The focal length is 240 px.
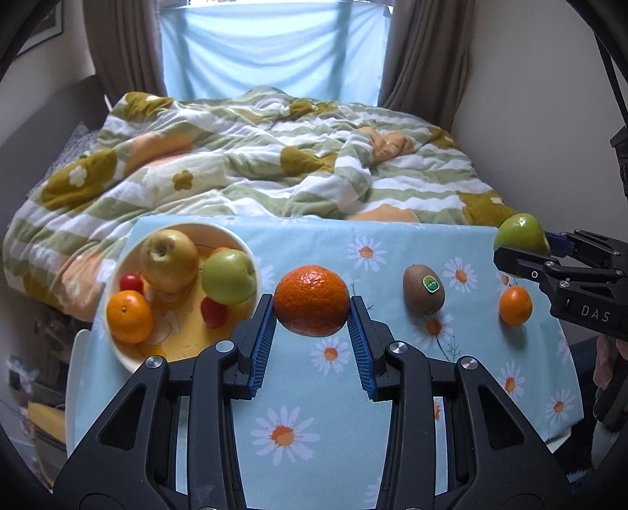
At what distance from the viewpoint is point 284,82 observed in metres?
1.201

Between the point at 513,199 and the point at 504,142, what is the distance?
25.3cm

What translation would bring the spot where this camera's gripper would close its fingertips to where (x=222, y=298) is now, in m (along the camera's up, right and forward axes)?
(-0.019, -0.083, 0.077)

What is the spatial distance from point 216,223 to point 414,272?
27.6 cm

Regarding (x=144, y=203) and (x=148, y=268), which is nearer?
(x=148, y=268)

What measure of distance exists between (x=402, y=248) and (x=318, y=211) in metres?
0.254

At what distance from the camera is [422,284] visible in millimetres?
250

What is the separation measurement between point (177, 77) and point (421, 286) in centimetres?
163.4

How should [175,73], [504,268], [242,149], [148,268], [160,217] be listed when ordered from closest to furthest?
[504,268] < [148,268] < [160,217] < [242,149] < [175,73]

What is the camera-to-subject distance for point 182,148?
2.345 feet

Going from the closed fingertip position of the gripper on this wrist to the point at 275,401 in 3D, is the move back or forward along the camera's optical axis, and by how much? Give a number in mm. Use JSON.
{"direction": "forward", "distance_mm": 66}

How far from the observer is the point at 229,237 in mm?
274

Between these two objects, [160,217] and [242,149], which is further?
[242,149]

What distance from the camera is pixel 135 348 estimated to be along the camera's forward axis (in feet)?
0.643

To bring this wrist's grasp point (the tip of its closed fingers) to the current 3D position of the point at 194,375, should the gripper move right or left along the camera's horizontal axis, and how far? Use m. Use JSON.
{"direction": "left", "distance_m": 0.037}

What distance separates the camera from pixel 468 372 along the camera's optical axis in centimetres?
5.9

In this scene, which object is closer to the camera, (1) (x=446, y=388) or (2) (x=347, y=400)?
(1) (x=446, y=388)

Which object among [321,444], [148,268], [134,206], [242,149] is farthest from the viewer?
[242,149]

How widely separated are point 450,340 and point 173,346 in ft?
1.049

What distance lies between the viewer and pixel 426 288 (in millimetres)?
246

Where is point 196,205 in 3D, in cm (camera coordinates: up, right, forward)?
(9.2, -31.4, 59.6)

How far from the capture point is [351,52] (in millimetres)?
1071

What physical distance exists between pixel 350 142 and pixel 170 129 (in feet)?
2.009

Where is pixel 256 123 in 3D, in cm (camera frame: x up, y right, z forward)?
(46.5, -22.3, 87.2)

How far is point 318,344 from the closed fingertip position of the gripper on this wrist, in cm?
13.1

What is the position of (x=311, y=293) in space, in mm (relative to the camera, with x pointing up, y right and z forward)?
(-24, -1, 106)

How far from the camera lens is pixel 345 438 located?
0.175m
